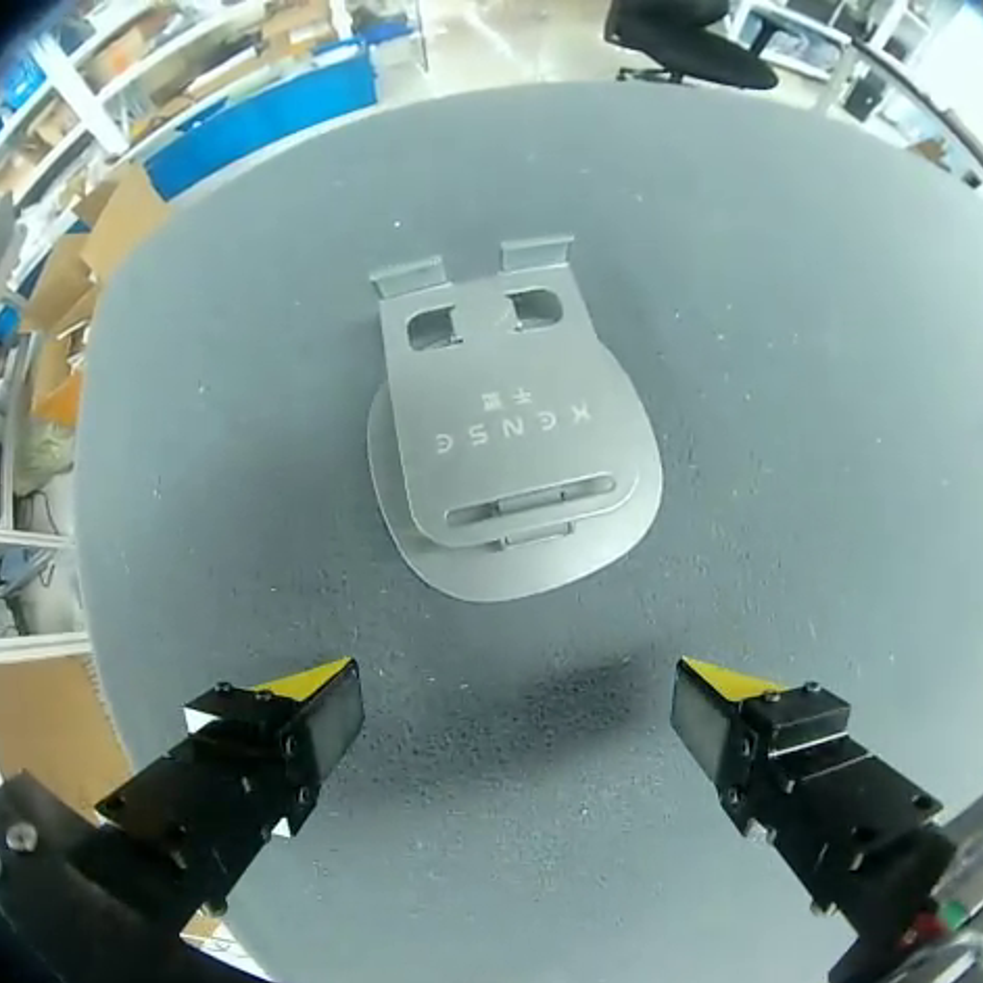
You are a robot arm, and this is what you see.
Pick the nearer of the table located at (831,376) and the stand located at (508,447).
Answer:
the stand
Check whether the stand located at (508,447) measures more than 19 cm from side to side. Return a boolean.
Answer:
false
